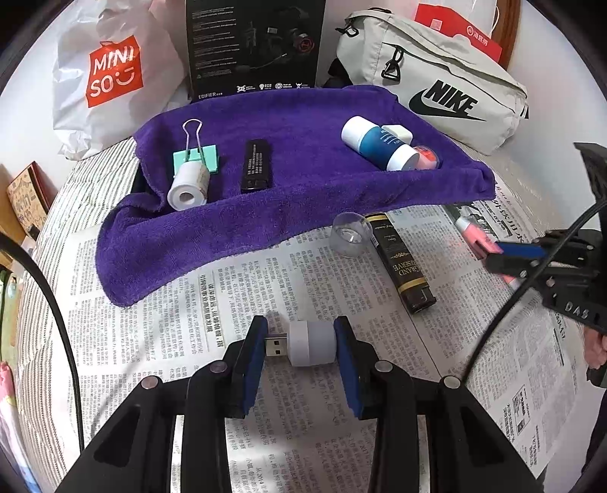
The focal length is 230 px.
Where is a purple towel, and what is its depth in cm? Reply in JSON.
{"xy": [266, 212], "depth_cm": 13.6}
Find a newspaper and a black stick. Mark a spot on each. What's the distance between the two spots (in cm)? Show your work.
Newspaper: pixel (190, 322), depth: about 12.4 cm
Black stick: pixel (257, 165), depth: about 17.7 cm
Offset across the image: about 11.9 cm
Depth offset = 17.7 - 12.4 = 5.3 cm
Total distance = sqrt(offset across the image^2 + depth offset^2) = sqrt(11.9^2 + 5.3^2) = 13.0 cm
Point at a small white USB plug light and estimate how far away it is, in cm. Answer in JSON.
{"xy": [304, 343], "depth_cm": 10.2}
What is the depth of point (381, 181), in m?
0.149
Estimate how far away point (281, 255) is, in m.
0.153
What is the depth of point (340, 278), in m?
0.147
